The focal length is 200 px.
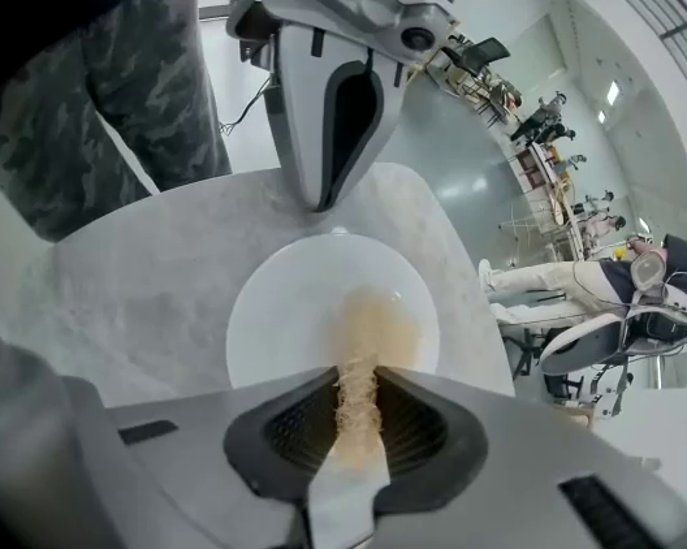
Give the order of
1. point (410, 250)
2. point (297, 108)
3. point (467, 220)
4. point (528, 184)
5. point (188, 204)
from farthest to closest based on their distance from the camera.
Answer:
point (528, 184) > point (467, 220) > point (410, 250) > point (188, 204) > point (297, 108)

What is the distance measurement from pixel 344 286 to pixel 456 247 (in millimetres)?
143

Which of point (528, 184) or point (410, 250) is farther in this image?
point (528, 184)

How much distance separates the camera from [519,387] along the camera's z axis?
1.344 meters

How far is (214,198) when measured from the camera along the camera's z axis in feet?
0.409

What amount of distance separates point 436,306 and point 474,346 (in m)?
0.075

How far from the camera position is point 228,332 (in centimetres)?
11.5

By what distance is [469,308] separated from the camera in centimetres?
19.0

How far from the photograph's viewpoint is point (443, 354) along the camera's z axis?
166mm

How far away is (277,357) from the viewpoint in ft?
0.391

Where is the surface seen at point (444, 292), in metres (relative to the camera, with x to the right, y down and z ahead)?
(0.100, 0.018, 0.181)

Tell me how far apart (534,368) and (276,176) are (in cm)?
275.5

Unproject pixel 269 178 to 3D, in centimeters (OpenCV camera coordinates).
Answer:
(-5.9, -7.4, 14.1)

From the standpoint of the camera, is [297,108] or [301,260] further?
[301,260]

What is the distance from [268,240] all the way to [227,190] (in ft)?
0.165

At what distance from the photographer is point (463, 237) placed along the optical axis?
52.73 inches

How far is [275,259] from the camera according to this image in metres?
0.131

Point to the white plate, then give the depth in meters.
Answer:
(272, 318), 0.124 meters
